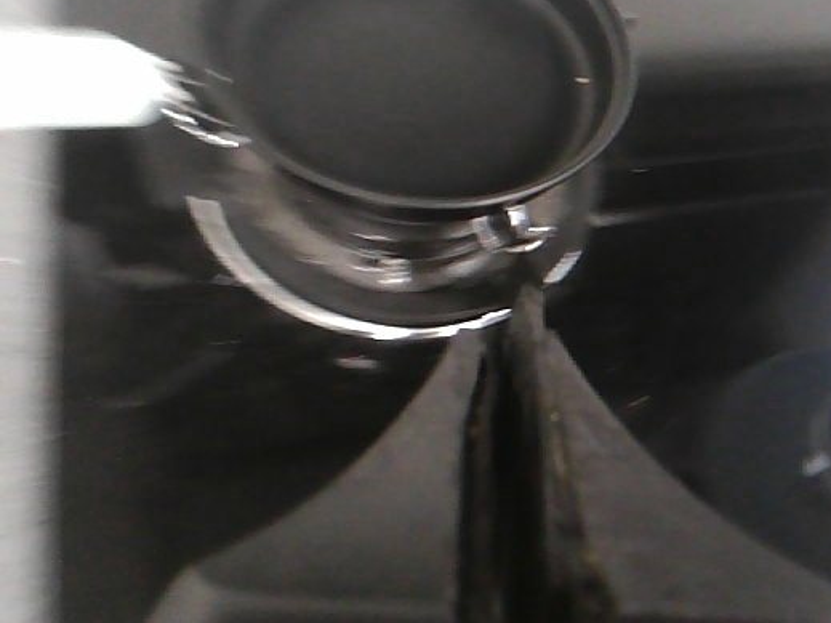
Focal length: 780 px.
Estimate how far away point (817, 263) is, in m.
0.38
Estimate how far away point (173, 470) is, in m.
0.28
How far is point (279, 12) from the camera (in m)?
0.32
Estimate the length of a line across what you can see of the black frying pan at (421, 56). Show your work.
Physical size: about 16.0 cm
Opposite edges: (208, 44), (628, 57)
Apparent size = sqrt((628 - 208)^2 + (57 - 44)^2) = 420 px
